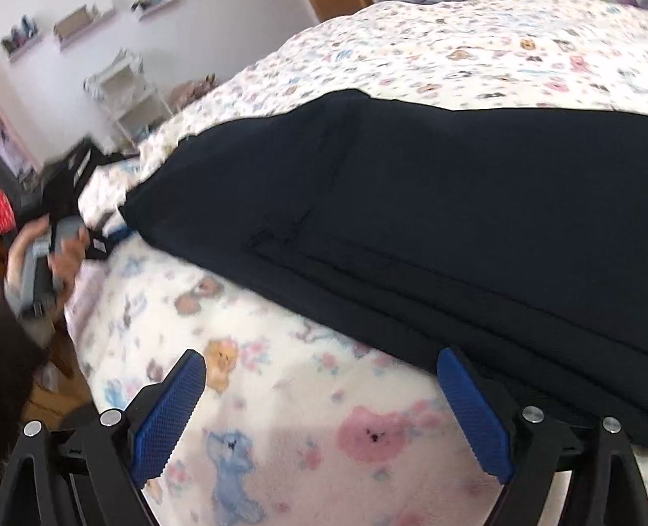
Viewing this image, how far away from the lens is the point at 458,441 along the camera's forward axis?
9.5cm

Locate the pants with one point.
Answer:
(501, 219)

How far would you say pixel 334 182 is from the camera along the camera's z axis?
0.22 m

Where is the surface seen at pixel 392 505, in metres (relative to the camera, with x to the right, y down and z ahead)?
(0.025, 0.088, 0.087)

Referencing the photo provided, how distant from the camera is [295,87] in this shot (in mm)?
526

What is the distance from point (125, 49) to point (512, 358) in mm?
2500

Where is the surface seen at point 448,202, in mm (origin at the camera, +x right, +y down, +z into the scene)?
(70, -34, 164)

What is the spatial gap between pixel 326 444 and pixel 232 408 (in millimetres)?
54

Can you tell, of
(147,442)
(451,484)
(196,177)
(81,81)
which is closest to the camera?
(147,442)

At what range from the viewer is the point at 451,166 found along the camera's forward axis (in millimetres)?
174

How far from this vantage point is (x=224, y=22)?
2.08 meters

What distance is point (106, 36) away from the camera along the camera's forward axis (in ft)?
4.67

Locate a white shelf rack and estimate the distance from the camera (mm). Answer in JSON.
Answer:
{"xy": [129, 91], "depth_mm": 1582}

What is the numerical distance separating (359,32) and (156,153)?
0.62m

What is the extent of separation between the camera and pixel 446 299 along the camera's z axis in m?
0.14

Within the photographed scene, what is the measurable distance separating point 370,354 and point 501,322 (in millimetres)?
60

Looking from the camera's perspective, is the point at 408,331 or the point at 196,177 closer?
the point at 408,331

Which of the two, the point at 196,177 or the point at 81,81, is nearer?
the point at 196,177

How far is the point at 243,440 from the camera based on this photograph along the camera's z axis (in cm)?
12.6
